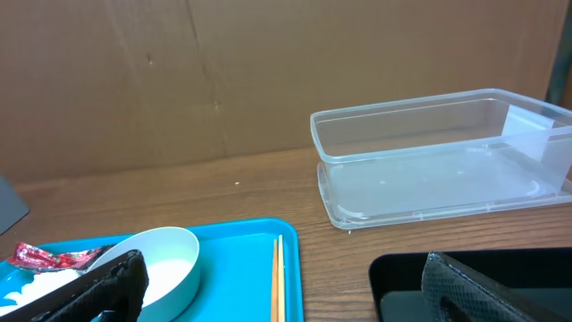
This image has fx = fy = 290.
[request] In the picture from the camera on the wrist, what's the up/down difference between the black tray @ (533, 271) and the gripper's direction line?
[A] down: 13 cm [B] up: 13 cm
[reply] A
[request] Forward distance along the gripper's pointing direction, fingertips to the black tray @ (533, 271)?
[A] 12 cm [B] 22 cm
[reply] A
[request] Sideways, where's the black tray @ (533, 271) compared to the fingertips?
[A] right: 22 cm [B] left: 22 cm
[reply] A
